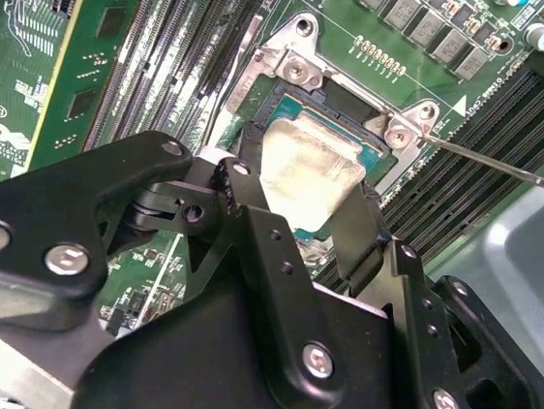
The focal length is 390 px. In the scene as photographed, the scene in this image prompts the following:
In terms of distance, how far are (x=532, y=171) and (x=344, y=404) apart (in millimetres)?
138

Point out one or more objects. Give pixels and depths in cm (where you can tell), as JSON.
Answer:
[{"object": "thin locking lever", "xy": [513, 169]}, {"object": "cpu", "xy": [311, 169], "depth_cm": 14.5}]

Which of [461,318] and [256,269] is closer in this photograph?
[256,269]

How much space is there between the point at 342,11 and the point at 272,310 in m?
0.101

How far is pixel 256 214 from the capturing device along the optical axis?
3.53 inches

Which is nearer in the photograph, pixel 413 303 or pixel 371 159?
pixel 413 303

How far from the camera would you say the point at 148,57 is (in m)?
0.132

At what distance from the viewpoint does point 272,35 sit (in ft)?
0.420

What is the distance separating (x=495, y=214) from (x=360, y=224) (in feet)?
0.248

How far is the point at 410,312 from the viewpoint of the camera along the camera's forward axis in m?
0.088

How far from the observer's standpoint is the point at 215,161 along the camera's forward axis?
12.2 cm

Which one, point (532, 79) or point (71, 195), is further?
point (532, 79)

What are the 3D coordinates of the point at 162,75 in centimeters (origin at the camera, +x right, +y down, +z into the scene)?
(-3.9, -4.6, 13.6)

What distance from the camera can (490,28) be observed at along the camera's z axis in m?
0.124

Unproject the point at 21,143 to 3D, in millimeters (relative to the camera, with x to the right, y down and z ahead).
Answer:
(-102, -25, 156)

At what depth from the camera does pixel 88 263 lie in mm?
62

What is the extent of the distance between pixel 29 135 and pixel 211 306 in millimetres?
128

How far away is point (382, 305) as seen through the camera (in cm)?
10.0
